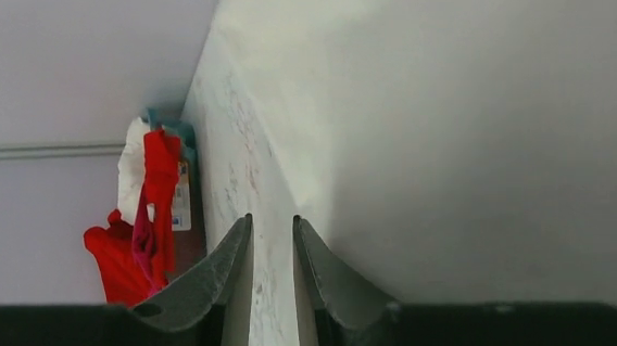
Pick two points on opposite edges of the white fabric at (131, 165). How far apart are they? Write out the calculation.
True size ~ 22.5 cm
Opposite edges: (126, 221), (137, 118)
Apparent size = sqrt((137 - 126)**2 + (221 - 118)**2) = 104 px
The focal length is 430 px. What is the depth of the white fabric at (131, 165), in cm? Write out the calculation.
Depth = focal length * true size / apparent size = 430 * 22.5 / 104 = 93.0 cm
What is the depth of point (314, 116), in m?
0.365
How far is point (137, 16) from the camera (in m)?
0.614
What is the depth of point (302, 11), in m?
0.374
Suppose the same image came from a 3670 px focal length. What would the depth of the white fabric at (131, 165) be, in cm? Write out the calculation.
Depth = focal length * true size / apparent size = 3670 * 22.5 / 104 = 794.0 cm
